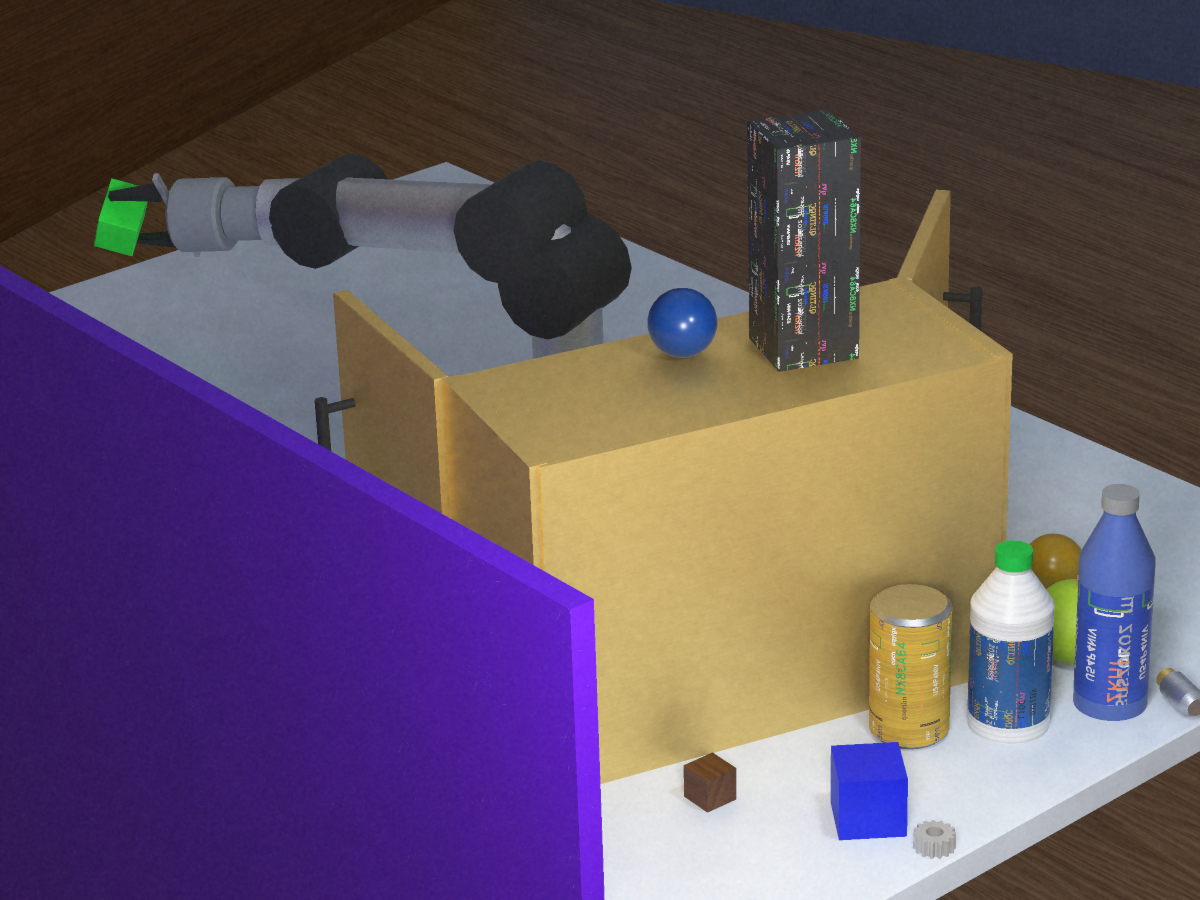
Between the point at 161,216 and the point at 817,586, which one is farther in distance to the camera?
the point at 161,216

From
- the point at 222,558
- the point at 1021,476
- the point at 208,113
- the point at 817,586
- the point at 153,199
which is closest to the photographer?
the point at 222,558

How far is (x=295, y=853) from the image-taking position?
2.40 metres

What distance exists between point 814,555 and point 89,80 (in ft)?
11.27

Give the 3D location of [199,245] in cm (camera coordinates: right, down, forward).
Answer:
(-40.8, -20.9, 315.1)

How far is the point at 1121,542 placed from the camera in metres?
2.49

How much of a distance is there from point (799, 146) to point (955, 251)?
300.4cm

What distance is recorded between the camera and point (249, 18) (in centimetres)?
603.5

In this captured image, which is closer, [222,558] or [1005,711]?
[222,558]

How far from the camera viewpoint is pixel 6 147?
5.49 meters

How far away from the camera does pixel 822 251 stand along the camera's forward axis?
2.44 metres

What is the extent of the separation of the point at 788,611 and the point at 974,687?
167 millimetres

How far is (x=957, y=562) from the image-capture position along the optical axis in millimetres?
2554

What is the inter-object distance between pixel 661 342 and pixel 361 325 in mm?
277

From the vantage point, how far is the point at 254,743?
2.40 meters

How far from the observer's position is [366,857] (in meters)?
2.31

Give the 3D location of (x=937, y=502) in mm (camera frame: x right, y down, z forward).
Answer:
(275, 43, 2519)
